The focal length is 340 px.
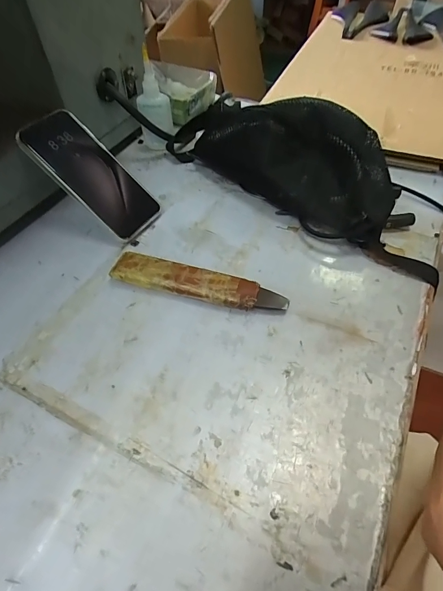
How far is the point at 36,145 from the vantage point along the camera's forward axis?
38.2 cm

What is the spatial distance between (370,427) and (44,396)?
0.905 feet

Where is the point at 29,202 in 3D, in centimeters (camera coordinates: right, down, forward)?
(-22.7, -11.0, 40.7)

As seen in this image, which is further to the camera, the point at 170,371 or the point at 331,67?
the point at 331,67

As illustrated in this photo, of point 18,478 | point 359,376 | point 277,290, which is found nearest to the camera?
point 18,478

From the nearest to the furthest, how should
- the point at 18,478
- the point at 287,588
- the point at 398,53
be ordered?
1. the point at 287,588
2. the point at 18,478
3. the point at 398,53

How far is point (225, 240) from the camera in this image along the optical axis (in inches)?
16.34

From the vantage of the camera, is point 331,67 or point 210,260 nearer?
point 210,260

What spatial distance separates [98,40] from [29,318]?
359 millimetres

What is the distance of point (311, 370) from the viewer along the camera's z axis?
0.31 meters

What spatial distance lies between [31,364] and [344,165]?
0.39 metres

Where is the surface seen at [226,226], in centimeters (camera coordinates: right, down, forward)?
(0.6, -8.5, 42.9)

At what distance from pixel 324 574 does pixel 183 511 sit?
10.0cm

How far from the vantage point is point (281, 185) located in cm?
41.4

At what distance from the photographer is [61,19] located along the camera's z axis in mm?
386

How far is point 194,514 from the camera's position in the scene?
247 mm

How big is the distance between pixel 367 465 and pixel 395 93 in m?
0.71

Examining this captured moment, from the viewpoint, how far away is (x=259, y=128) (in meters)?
0.42

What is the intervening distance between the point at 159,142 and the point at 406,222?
0.37 metres

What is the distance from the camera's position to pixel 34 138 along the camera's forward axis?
381 millimetres

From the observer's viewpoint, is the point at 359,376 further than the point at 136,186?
No

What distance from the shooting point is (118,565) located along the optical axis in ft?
0.75

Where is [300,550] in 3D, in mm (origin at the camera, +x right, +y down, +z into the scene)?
(53, 172, 232)
